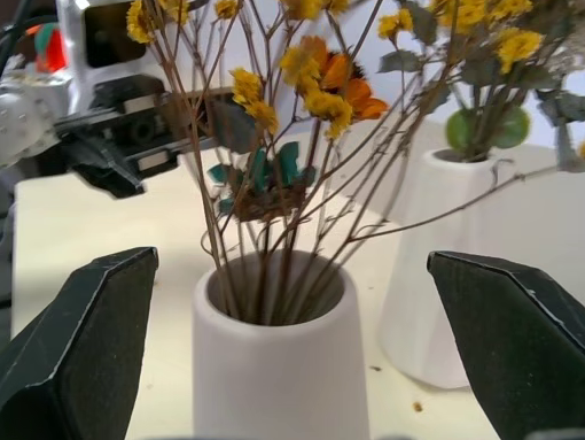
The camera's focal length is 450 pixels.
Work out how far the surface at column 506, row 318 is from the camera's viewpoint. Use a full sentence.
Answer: Looking through the camera, the surface at column 506, row 318 is about 8.0 centimeters away.
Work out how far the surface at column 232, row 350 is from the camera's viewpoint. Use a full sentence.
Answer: Looking through the camera, the surface at column 232, row 350 is about 16.0 centimeters away.
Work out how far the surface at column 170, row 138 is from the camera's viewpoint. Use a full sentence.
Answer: Looking through the camera, the surface at column 170, row 138 is about 28.9 centimeters away.
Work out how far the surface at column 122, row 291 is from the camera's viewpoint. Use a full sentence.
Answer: Looking through the camera, the surface at column 122, row 291 is about 7.8 centimeters away.
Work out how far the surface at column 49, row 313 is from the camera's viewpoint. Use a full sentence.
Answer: Looking through the camera, the surface at column 49, row 313 is about 6.4 centimeters away.
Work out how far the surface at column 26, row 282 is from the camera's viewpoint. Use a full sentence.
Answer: Looking through the camera, the surface at column 26, row 282 is about 42.5 centimeters away.
